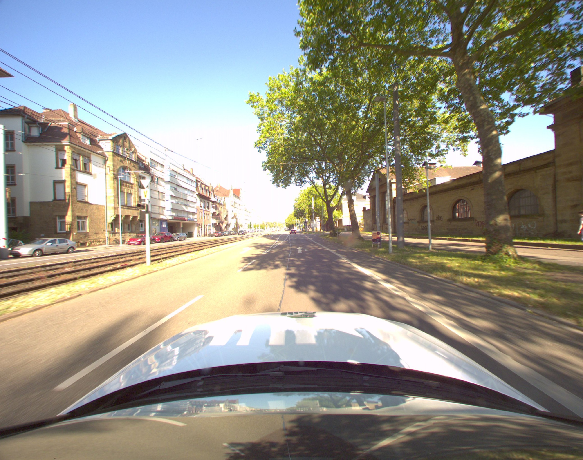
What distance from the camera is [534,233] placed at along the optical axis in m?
14.5

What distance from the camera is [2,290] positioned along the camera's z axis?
6.37 metres

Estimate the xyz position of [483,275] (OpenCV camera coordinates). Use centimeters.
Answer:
(521, 128, 607)

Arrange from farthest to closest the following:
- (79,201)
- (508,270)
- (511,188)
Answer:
(79,201), (511,188), (508,270)

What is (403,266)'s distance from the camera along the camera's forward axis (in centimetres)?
894

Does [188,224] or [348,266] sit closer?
[348,266]

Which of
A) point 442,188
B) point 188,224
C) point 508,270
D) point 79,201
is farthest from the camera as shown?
point 188,224

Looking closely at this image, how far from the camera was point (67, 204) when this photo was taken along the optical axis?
80.6 feet

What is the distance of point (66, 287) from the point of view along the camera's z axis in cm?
577

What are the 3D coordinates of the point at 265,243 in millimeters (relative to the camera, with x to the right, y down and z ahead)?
(-3541, 1646, 25264)

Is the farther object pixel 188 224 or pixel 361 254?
pixel 188 224

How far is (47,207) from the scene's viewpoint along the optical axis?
24.5 m

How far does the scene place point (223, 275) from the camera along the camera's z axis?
745 centimetres

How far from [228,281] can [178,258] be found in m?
6.68

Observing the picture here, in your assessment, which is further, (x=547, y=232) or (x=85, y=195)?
(x=85, y=195)

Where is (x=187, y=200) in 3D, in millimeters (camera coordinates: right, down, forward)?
(-26742, -6780, 53877)

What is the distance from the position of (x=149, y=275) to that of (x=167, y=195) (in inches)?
1631

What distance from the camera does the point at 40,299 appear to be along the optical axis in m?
4.69

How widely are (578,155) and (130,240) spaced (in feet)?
135

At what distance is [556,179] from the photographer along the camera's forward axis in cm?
1304

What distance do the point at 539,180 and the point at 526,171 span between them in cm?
99

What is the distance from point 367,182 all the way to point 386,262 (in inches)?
1063

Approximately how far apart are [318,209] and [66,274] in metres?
57.4
